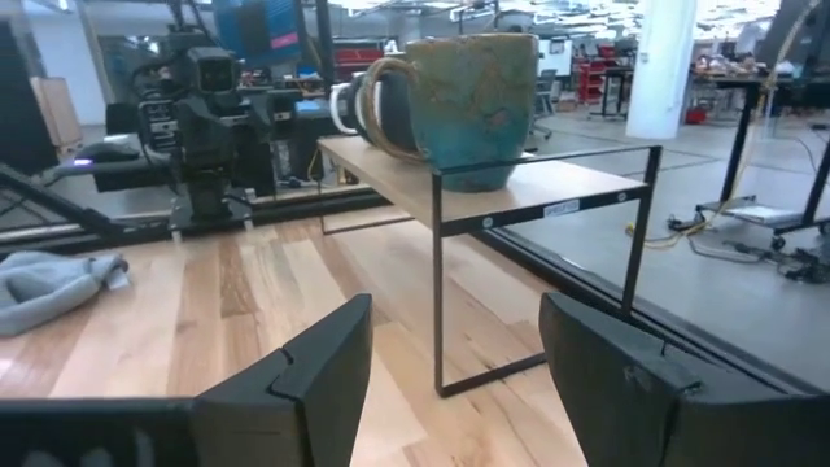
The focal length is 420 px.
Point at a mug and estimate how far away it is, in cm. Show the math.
Location: (468, 71)
Opposite edges: (364, 110), (533, 94)
Span in pixels = √((533 - 364)² + (110 - 94)²) = 170 px
Actual span ≈ 12.3 cm
Depth = focal length · actual span / span in pixels = 420 · 12.3 / 170 = 30.4 cm
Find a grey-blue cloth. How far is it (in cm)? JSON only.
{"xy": [49, 280], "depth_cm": 46.0}
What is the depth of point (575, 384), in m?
0.09
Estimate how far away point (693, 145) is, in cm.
483.4
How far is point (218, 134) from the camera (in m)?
0.52
